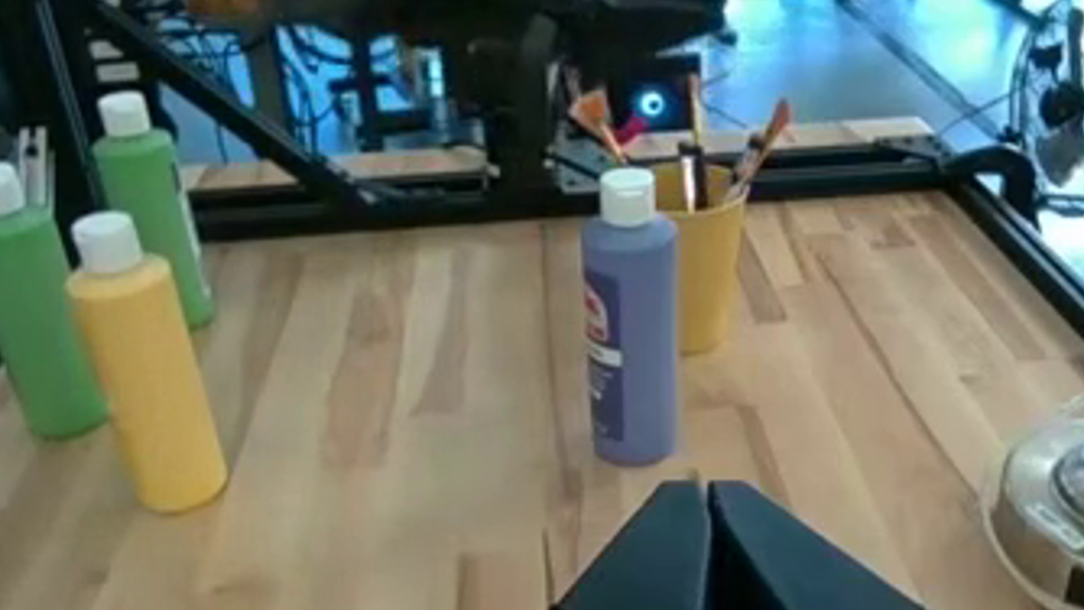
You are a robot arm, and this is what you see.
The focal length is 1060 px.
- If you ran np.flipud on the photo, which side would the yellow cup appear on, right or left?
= right
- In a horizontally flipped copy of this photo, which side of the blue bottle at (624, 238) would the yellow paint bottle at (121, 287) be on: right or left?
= right
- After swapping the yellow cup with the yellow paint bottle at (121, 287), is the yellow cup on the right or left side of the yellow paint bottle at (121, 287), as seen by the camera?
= left
